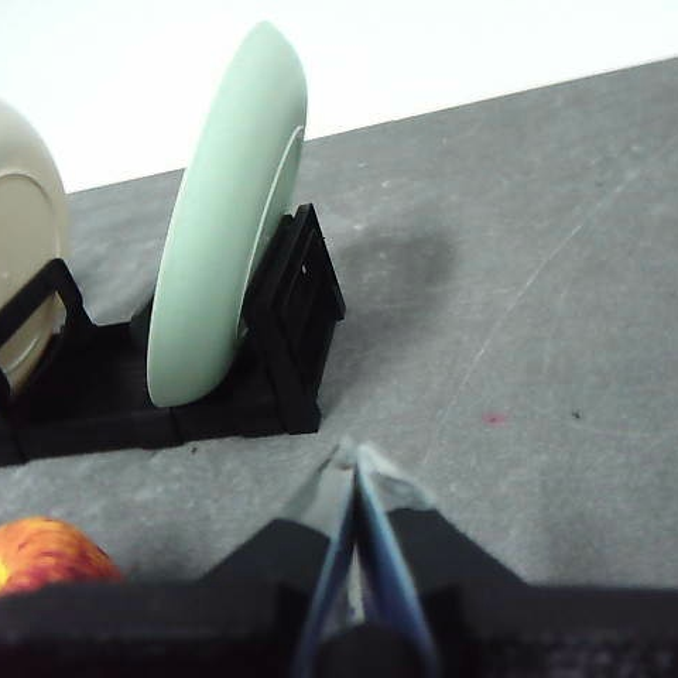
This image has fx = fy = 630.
teleop check: sideways distance from claw to the apple? Give it in centimetres. Format: JSON Positive means right.
=> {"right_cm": -11.1}
My fingers need to get to the plate @ (238, 184). Left or right, up or down, forward or back, by how much each? Give it in centimetres. Format: JSON Positive means right and down and forward.
=> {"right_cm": -4.6, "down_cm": -3.8, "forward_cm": 14.0}
3 cm forward along the gripper axis — would that still leave it short of the apple? Format: JSON
=> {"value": true}
Give the vertical distance between the gripper's pointing direction and the apple in the hand-mounted camera view. Give it in centimetres. Format: JSON Use signs: + is down.
=> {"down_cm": 7.4}
